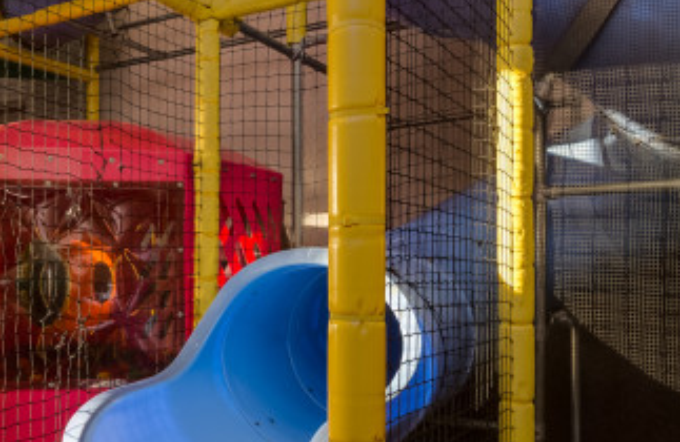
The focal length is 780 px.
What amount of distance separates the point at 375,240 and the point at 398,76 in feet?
10.9

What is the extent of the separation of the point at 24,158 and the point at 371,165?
7.46 feet

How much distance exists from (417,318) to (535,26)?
109 cm

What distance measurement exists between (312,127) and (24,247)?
2.33 meters

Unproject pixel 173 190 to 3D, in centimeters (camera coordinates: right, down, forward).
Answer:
(-78, -14, 352)

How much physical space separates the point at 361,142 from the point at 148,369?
2474mm

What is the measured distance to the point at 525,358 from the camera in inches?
99.8

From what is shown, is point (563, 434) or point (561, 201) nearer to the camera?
point (561, 201)

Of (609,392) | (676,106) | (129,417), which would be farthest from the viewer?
(609,392)

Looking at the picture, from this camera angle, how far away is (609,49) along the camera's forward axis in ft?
8.70

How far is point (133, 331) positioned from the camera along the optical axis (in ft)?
11.1

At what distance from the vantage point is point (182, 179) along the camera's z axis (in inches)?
130

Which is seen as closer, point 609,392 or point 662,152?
point 662,152

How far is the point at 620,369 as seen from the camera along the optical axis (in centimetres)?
412

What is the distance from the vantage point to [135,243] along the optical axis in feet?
11.3

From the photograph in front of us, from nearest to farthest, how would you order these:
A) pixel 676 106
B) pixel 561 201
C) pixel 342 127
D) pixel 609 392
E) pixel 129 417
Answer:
pixel 342 127
pixel 129 417
pixel 676 106
pixel 561 201
pixel 609 392

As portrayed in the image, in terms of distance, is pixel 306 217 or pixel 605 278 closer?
pixel 605 278

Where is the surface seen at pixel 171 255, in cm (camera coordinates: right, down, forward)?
(-79, 16, 355)

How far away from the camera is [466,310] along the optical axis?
7.99ft

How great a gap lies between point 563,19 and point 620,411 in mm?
2240

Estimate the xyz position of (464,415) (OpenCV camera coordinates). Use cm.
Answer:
(53, 90, 379)

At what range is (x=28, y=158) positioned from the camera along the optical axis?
3087 millimetres

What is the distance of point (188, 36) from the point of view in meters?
5.58
